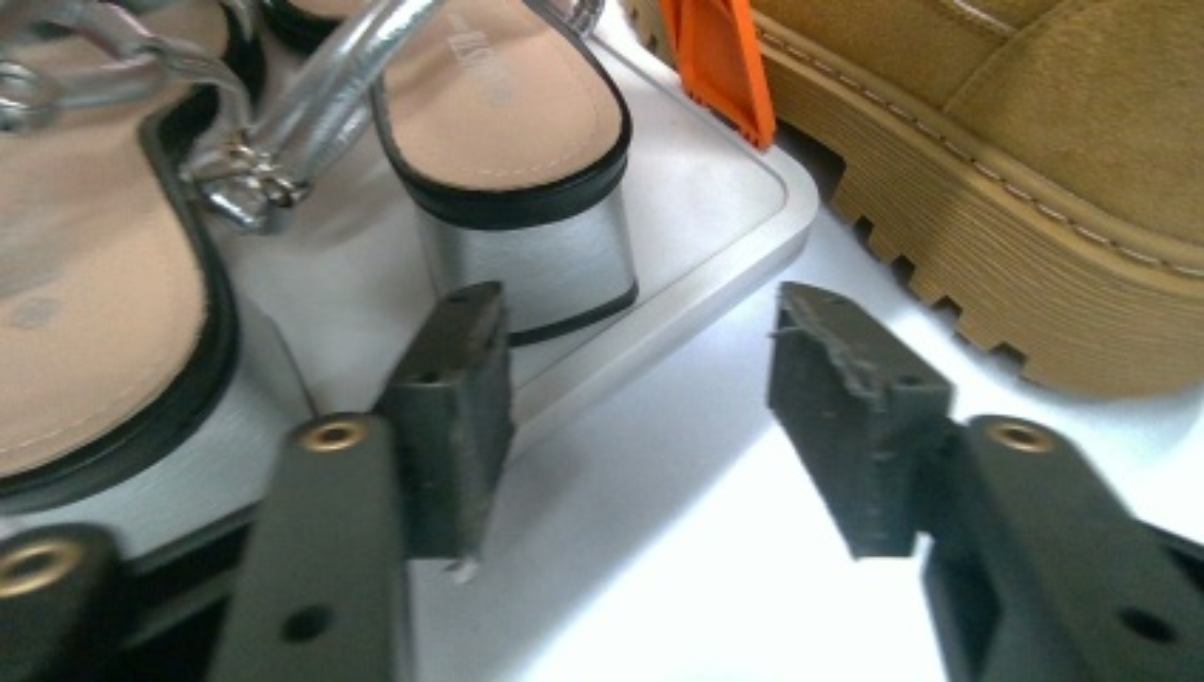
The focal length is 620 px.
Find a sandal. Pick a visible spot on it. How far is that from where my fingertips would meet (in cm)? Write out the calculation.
Where the fingertips would meet: at (657, 352), depth ≈ 11.2 cm
Sandal: at (504, 120), depth ≈ 12.6 cm
Ahead = object depth − fingertip depth = 12.6 − 11.2 = 1.4 cm
Right of the fingertips ≈ -3.0 cm
Down from the fingertips ≈ -4.7 cm
Straight-line distance = √(ahead² + right² + down²) = √(1.4² + (-3.0)² + (-4.7)²) = 5.7 cm
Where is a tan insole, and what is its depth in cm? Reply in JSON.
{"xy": [103, 285], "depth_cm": 10.4}
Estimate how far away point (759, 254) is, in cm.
17.4
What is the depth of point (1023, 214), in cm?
14.3
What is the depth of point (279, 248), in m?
0.174
